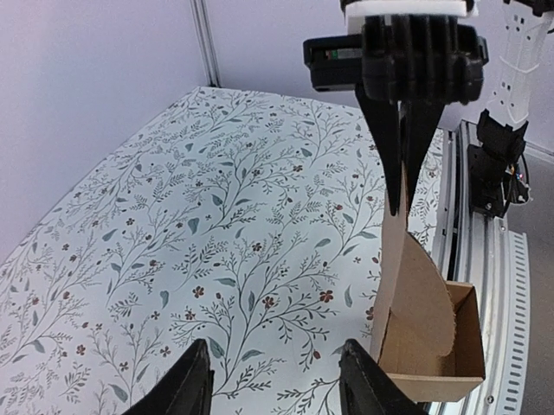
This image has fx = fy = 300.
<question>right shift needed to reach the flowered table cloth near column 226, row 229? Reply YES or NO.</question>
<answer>NO.</answer>
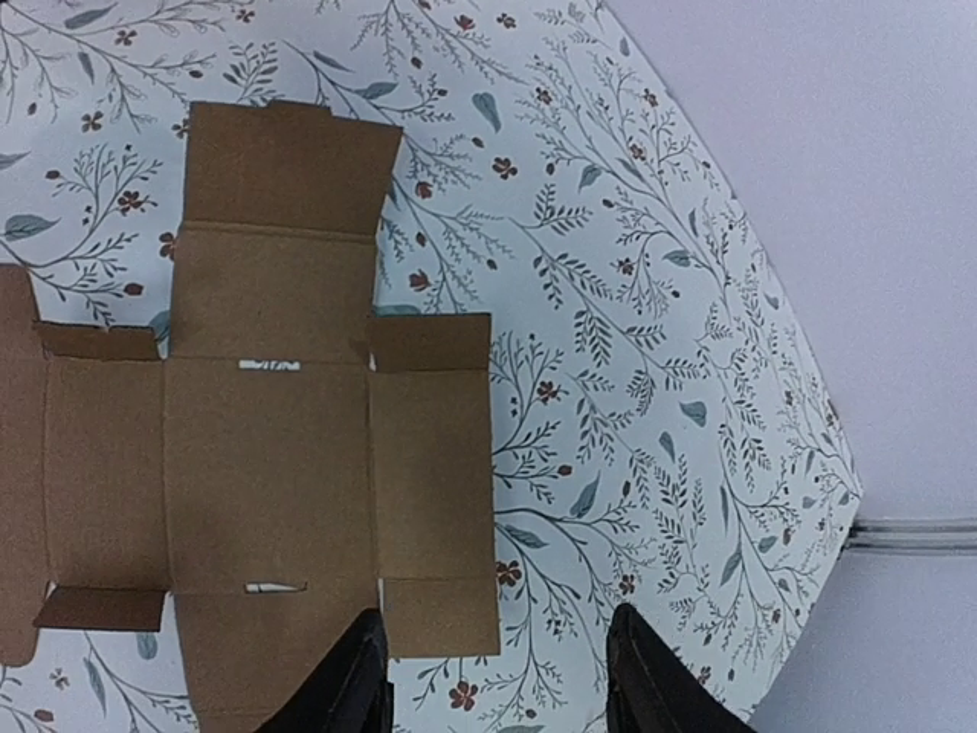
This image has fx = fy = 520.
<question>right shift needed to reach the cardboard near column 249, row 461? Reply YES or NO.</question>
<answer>NO.</answer>
